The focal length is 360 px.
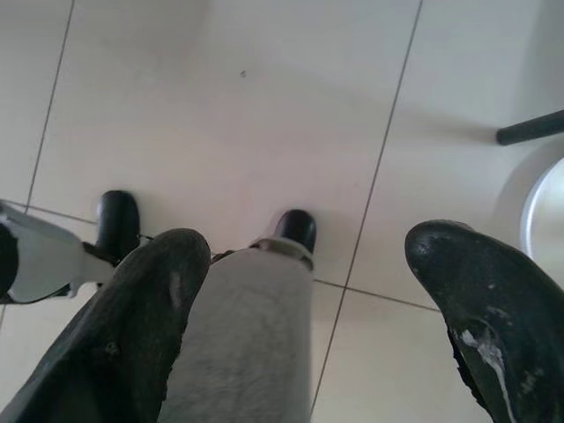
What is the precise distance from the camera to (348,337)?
0.604 m

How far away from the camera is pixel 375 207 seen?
604mm

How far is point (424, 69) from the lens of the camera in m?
0.590

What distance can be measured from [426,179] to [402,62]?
0.198 meters

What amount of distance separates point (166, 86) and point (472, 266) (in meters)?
0.640

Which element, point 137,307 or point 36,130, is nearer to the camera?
point 137,307

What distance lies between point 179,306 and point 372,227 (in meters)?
0.552

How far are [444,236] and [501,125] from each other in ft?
2.006

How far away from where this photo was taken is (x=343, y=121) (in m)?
0.597

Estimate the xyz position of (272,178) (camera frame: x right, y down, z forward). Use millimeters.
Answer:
(-16, -50, 608)

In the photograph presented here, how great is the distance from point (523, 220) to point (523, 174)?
0.080 meters

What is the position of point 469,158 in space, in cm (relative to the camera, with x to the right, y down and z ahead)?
(30.8, -8.2, 58.7)

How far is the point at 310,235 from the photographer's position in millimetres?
582

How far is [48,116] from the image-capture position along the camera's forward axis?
2.079 feet

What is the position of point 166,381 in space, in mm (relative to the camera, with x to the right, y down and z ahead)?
(-25, 38, 78)

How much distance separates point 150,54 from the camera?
625 mm

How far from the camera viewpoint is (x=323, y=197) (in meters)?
0.605

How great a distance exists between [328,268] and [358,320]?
0.102 metres

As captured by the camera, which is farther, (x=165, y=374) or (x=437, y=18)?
(x=437, y=18)

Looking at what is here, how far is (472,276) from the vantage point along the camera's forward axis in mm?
74
